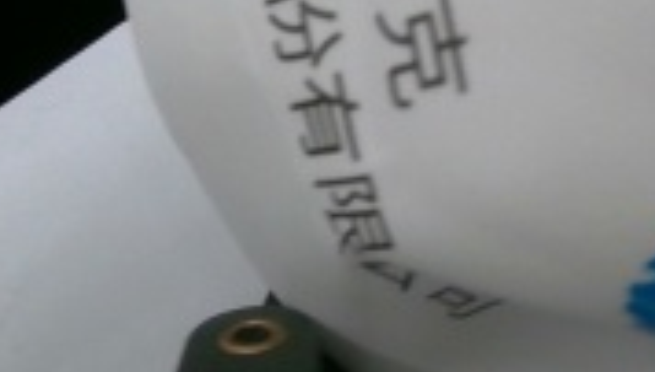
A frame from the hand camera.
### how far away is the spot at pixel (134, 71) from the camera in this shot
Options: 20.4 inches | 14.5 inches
14.5 inches

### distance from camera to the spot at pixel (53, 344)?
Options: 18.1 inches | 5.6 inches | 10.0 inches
10.0 inches

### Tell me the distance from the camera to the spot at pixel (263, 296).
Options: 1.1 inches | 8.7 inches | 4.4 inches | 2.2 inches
8.7 inches

